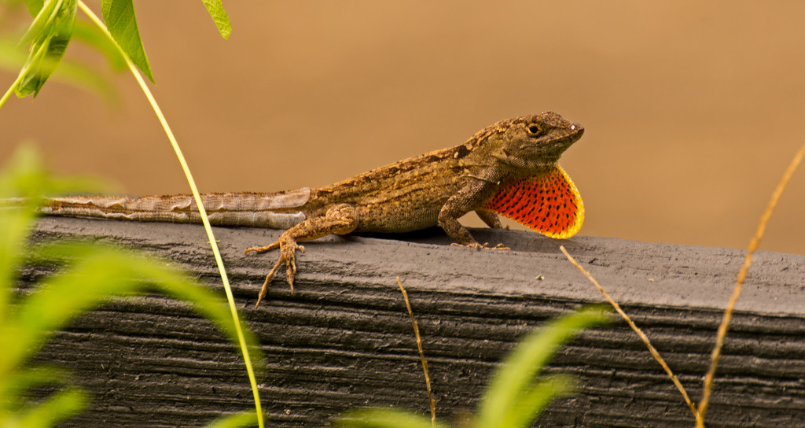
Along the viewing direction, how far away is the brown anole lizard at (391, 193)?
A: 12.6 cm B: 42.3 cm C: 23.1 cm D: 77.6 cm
C
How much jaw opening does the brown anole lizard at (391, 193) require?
1.4 cm.
